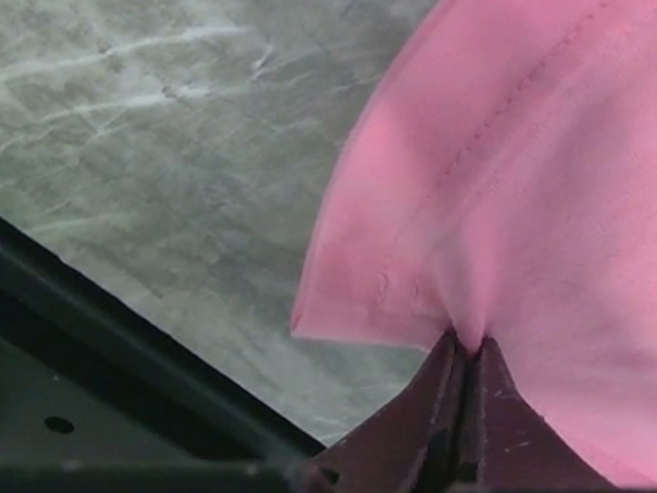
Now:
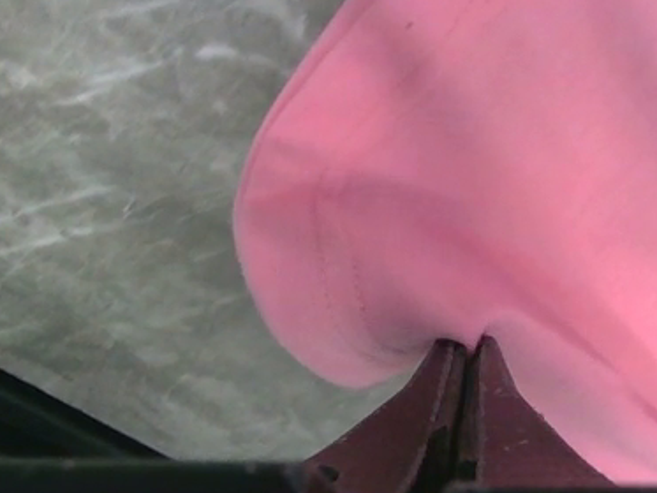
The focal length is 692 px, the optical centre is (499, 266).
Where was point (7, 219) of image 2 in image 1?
[93, 60]
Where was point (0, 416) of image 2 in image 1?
[72, 329]
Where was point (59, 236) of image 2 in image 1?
[161, 96]
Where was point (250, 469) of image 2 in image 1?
on the gripper
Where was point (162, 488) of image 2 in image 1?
on the gripper
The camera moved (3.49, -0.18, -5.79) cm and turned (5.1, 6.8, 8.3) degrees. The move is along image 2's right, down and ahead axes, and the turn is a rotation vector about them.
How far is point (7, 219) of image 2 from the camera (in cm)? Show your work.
Same point in image 1: (93, 60)
Lens distortion: too large to triangulate
Estimated depth ≈ 15.9 cm
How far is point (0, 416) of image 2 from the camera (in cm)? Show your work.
Same point in image 1: (72, 329)
Lens distortion: too large to triangulate
Estimated depth ≈ 19.1 cm
